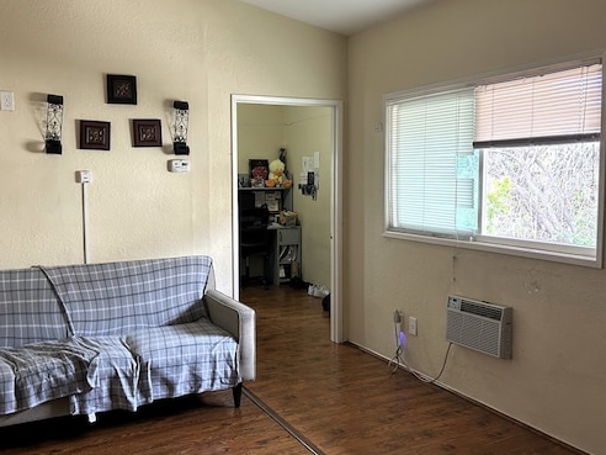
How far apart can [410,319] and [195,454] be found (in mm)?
1793

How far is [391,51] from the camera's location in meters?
3.97

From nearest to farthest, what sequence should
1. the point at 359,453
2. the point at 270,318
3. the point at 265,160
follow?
the point at 359,453 → the point at 270,318 → the point at 265,160

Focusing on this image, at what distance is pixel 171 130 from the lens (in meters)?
3.80

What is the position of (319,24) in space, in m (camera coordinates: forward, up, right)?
(4.19, 1.53, 0.12)

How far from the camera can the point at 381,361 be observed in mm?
4160

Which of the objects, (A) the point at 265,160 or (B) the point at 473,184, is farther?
(A) the point at 265,160

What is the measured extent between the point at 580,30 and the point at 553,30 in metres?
0.15

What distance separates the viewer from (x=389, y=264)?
4109 mm

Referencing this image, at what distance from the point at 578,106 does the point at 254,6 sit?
2307mm

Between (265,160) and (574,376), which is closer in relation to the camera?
(574,376)

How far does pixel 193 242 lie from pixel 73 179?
36.1 inches

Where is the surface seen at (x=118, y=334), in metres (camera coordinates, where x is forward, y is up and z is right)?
(3.38, -0.65, -1.12)

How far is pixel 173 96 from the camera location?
3.79 m

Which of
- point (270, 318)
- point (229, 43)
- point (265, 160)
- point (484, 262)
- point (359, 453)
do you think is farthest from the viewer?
point (265, 160)

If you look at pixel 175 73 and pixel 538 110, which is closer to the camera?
pixel 538 110

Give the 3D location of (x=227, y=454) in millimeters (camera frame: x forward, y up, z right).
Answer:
(2765, -1118, -375)

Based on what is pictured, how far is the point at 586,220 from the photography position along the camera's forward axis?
2823 mm

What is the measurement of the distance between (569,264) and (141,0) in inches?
120

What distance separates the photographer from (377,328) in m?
4.28

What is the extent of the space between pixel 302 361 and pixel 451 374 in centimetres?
108

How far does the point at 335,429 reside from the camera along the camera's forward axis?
3.05 meters

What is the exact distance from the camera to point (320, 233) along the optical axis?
6.38m
